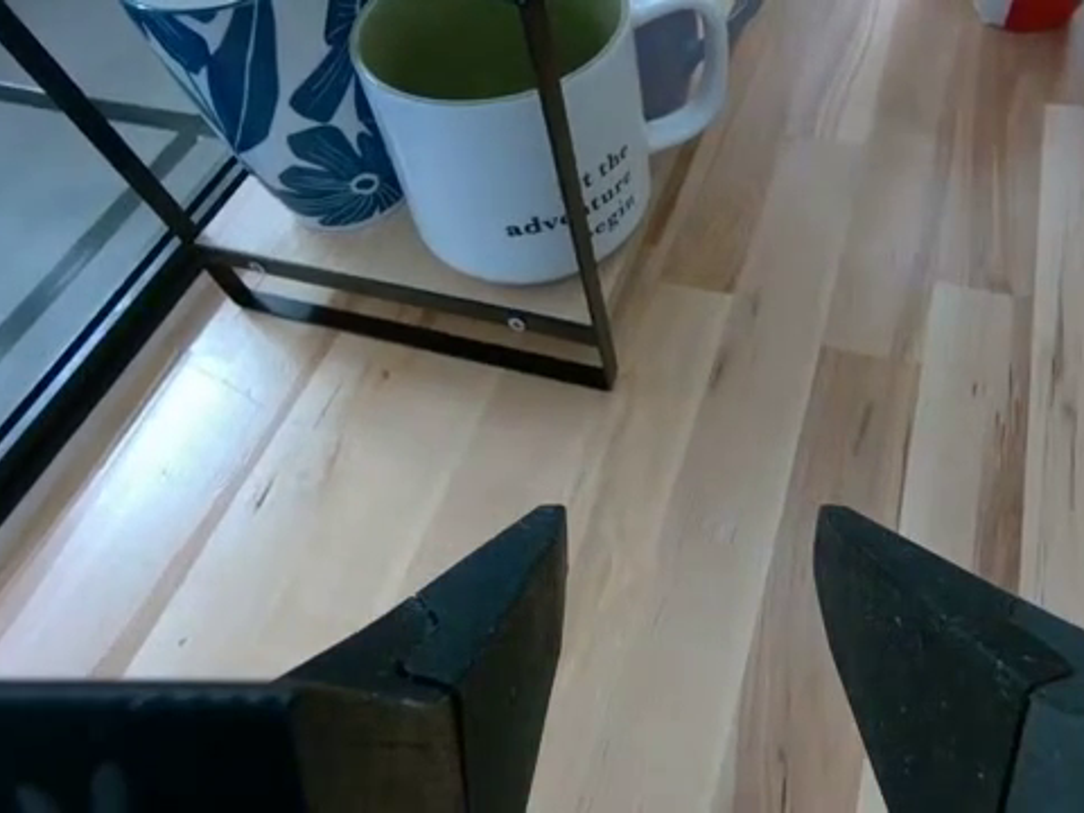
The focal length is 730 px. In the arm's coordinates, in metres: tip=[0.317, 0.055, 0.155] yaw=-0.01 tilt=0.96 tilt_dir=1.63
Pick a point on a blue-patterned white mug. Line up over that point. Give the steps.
Blue-patterned white mug: pixel (251, 53)
Going straight down, the gripper lands at: (714, 750)
Error right in the picture ≈ -0.140 m
Error up in the picture ≈ 0.187 m
Picture right, in the arm's axes = (cos(yaw), sin(yaw)) = (cos(-0.01), sin(-0.01)) = (1.000, -0.010)
Picture up, in the arm's axes = (-sin(yaw), cos(yaw)) = (0.010, 1.000)
Move = error right · picture right + error up · picture up = -0.140 · (1.000, -0.010) + 0.187 · (0.010, 1.000) = (-0.138, 0.188) m
Goal = tip + move = (0.317, 0.055) + (-0.138, 0.188) = (0.179, 0.243) m
Distance to move = √((-0.138)² + 0.188²) = 0.233 m
Lined up already (within 0.02 m)? 0.233 ≥ 0.02, so no
